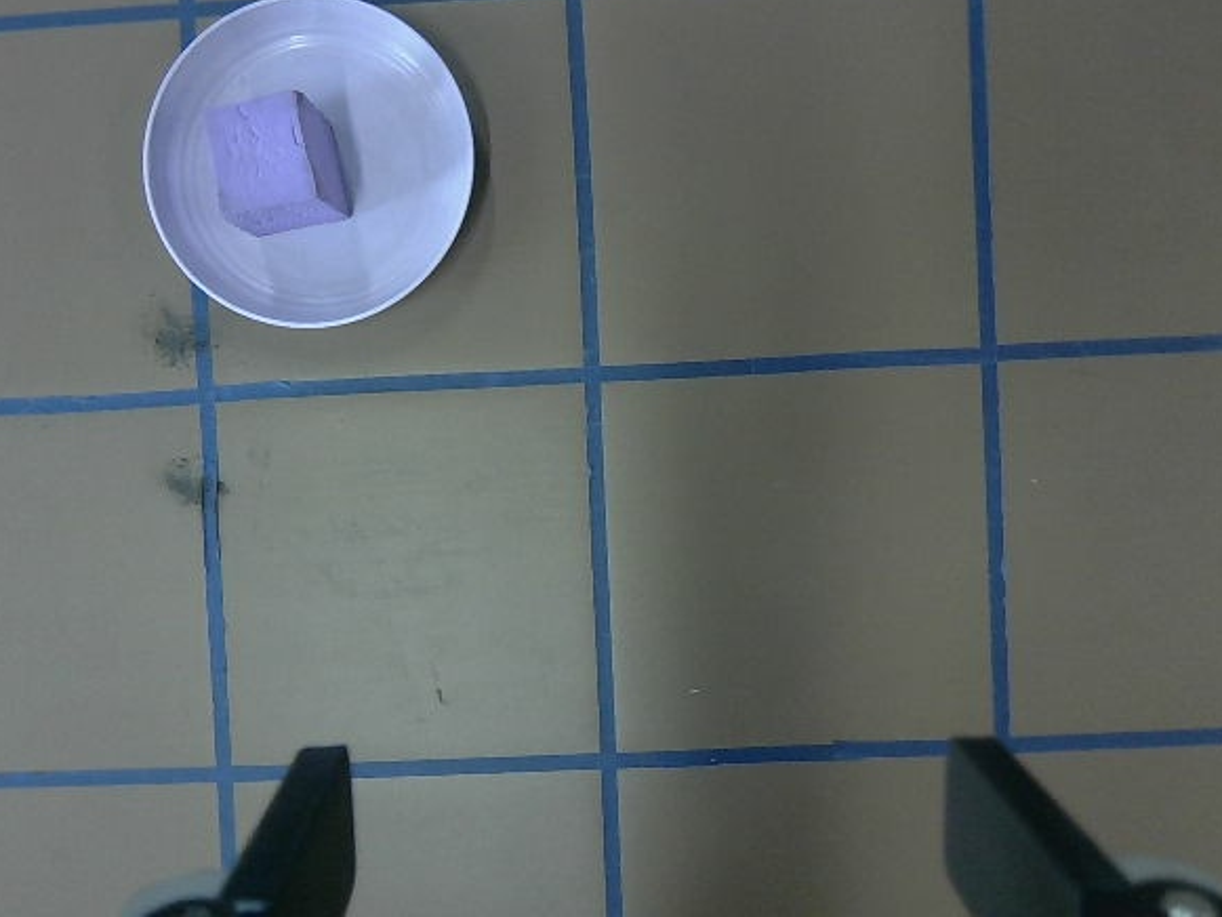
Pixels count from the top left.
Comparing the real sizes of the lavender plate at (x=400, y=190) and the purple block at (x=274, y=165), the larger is the lavender plate.
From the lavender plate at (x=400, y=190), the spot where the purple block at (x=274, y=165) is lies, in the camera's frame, 6.0 cm left, 0.1 cm up and 5.8 cm back.
